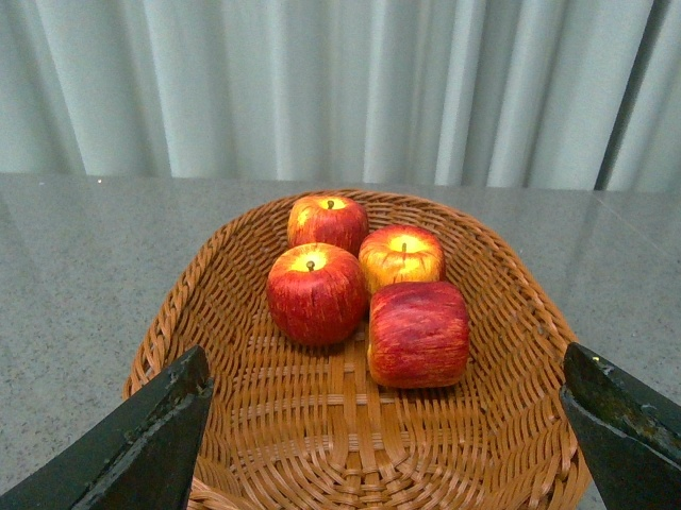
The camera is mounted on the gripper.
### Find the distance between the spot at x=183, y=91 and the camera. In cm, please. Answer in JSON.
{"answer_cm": 59.8}

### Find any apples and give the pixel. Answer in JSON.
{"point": [315, 293]}

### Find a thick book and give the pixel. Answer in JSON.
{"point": null}

